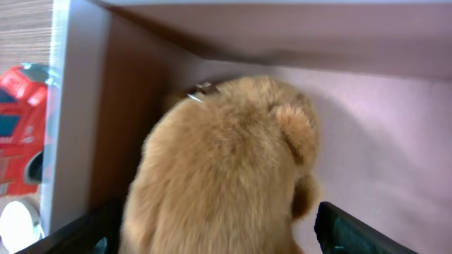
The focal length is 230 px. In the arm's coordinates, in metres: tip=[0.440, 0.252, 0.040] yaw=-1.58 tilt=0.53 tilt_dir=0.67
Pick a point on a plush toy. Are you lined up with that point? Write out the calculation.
Plush toy: at (224, 186)
Where the gripper would land: (223, 210)
Error right in the image ≈ 0.008 m
Error up in the image ≈ 0.016 m
Image right, in the arm's axes = (cos(yaw), sin(yaw)) = (cos(-1.58), sin(-1.58)) = (-0.009, -1.000)
Image up, in the arm's axes = (-sin(yaw), cos(yaw)) = (1.000, -0.009)
Move = error right · image right + error up · image up = 0.008 · (-0.009, -1.000) + 0.016 · (1.000, -0.009) = (0.016, -0.008) m
Target = tip + move = (0.440, 0.252) + (0.016, -0.008) = (0.456, 0.244) m
Length of the move = √(0.016² + (-0.008)²) = 0.018 m
Lined up (within 0.02 m)? 0.018 < 0.02, so yes
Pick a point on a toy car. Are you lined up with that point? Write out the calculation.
Toy car: at (27, 80)
Where the gripper would land: (223, 210)
Error right in the image ≈ -0.150 m
Error up in the image ≈ 0.064 m
Image right, in the arm's axes = (cos(yaw), sin(yaw)) = (cos(-1.58), sin(-1.58)) = (-0.009, -1.000)
Image up, in the arm's axes = (-sin(yaw), cos(yaw)) = (1.000, -0.009)
Move = error right · image right + error up · image up = -0.150 · (-0.009, -1.000) + 0.064 · (1.000, -0.009) = (0.065, 0.149) m
Target = tip + move = (0.440, 0.252) + (0.065, 0.149) = (0.505, 0.401) m
Length of the move = √(0.065² + 0.149²) = 0.163 m
Lined up (within 0.02 m)? 0.163 ≥ 0.02, so no
